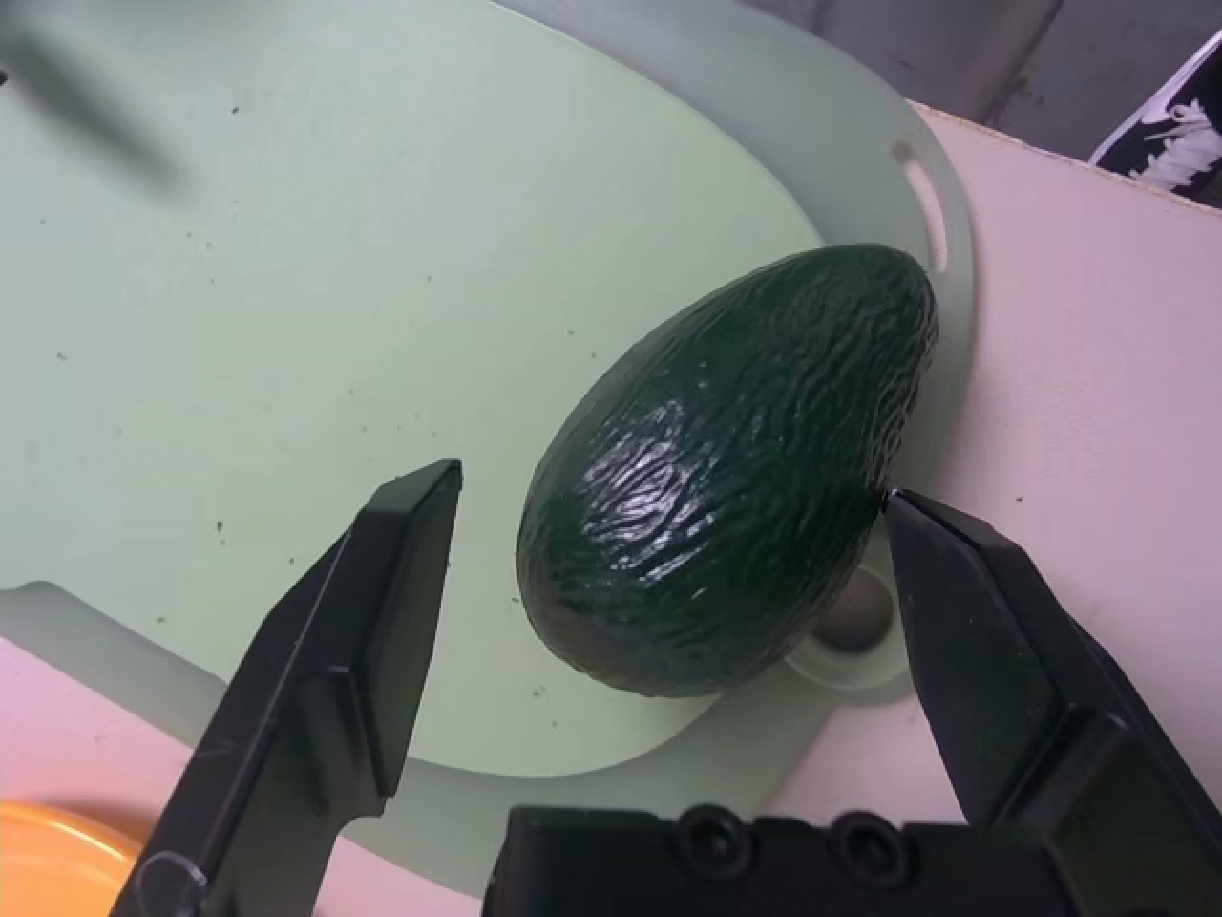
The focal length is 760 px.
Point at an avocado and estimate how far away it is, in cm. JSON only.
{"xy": [707, 495], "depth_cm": 11.0}
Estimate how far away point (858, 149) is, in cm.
15.9
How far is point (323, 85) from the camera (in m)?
0.189
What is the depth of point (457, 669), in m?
0.188
